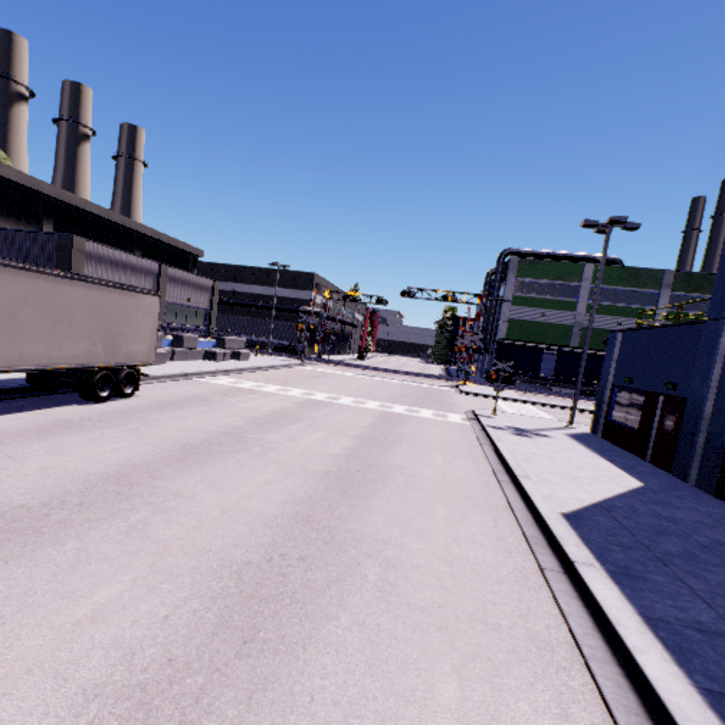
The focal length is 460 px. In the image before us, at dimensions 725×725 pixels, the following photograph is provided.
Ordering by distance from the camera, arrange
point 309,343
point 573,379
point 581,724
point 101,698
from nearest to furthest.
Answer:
point 101,698 < point 581,724 < point 573,379 < point 309,343

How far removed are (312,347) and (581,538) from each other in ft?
190

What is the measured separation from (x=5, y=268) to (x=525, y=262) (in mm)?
54027

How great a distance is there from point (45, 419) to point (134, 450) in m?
3.67

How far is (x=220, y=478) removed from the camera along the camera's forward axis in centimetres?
919

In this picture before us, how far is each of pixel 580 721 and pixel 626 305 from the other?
191ft

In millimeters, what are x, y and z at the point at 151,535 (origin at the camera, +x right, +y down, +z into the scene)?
(-3072, 2527, 6289)

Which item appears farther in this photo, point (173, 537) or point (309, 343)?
point (309, 343)

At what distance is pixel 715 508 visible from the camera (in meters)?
11.9

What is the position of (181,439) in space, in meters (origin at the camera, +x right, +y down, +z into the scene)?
(-4.82, 2.07, 11.73)

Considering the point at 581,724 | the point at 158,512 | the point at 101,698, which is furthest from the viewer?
the point at 158,512

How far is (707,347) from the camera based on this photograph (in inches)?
583

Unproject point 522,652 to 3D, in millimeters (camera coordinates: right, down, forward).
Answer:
(1764, 3241, 5095)

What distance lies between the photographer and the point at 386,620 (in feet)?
17.2

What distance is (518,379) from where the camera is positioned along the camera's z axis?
5191cm

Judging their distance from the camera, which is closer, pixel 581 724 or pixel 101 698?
pixel 101 698

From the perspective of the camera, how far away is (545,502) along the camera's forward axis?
32.9 ft

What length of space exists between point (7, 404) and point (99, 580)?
10.6 m

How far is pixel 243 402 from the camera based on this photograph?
1910 centimetres

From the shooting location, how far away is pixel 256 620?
4801mm

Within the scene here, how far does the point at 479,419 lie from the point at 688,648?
17040mm

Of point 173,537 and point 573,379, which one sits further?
point 573,379

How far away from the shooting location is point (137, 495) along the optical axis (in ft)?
25.0
